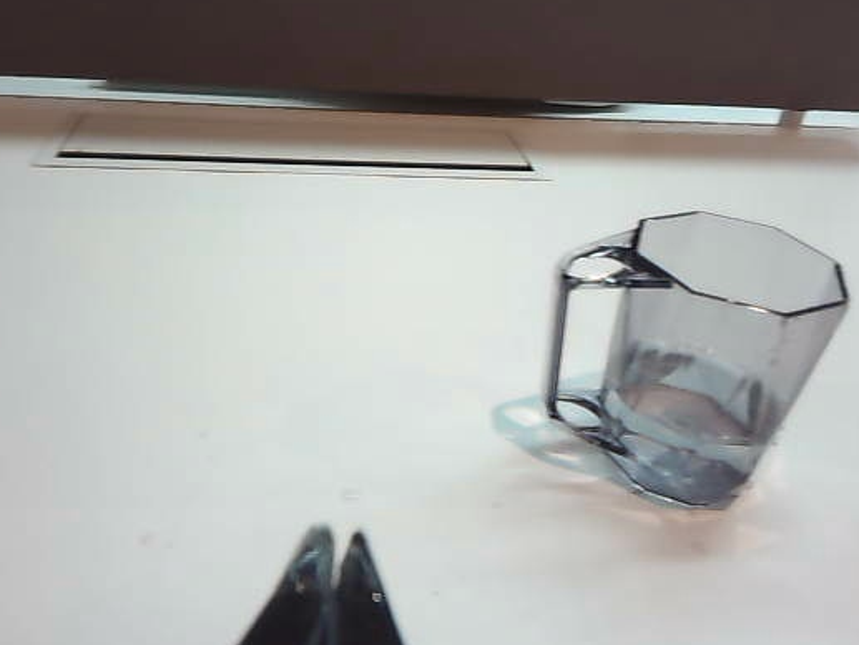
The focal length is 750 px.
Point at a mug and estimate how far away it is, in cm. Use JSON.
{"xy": [733, 306], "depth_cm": 26.2}
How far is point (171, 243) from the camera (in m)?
0.48
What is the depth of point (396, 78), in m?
0.70
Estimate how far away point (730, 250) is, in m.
0.32
